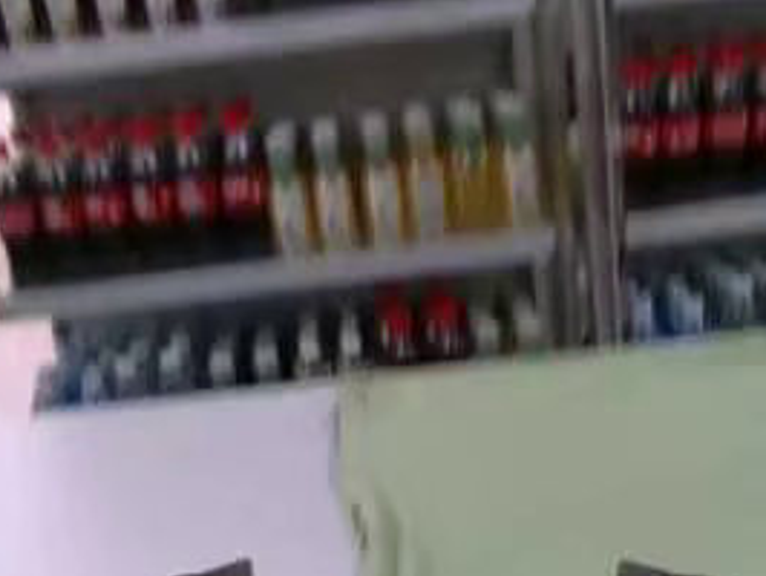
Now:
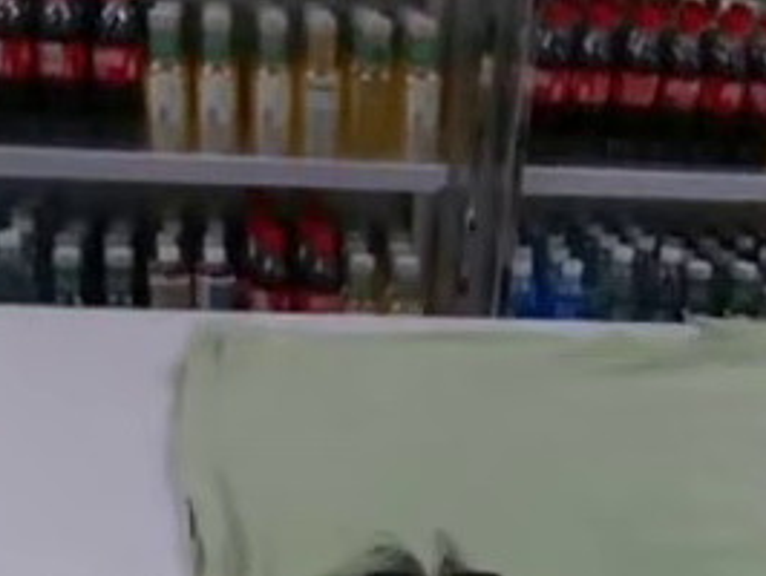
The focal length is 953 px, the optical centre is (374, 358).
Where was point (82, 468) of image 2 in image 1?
[222, 503]
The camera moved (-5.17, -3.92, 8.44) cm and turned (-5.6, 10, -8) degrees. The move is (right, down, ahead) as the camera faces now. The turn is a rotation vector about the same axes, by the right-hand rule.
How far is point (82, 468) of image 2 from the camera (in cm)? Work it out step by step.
Same point in image 1: (222, 503)
Lens distortion: small
With the camera's turn undone = (222, 503) rotated by (5.6, -10, 8) degrees = (34, 378)
Shift in y = 378 - 468 = -90 px
Pixels from centre = 378 - 358 = 20 px
Depth = (focal length * move down - pixels from centre * move ahead) / shift = (953 * (-3.92) - 20 * 8.44) / (-90) = (-3735.76 - 168.8) / (-90) = -3904.56 / (-90) = 43.4 cm
